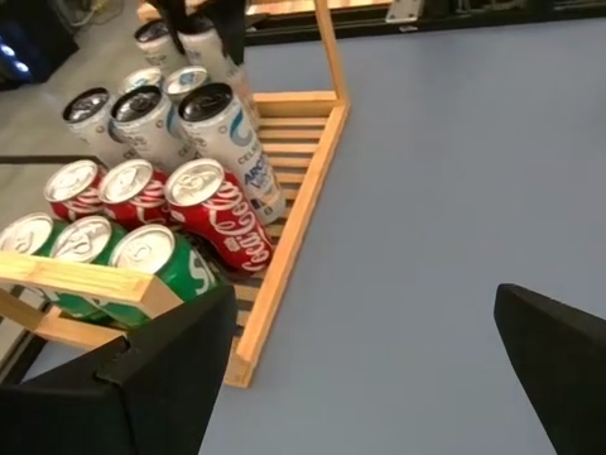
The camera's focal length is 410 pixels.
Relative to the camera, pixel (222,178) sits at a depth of 34 cm.
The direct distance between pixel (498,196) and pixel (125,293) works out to 36 cm.
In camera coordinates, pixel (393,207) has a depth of 44 cm.
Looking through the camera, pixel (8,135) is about 267 cm away.
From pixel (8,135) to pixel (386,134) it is 295 cm.
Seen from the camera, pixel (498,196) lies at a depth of 41 cm.
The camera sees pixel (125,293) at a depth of 23 cm.
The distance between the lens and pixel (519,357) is 9 cm.
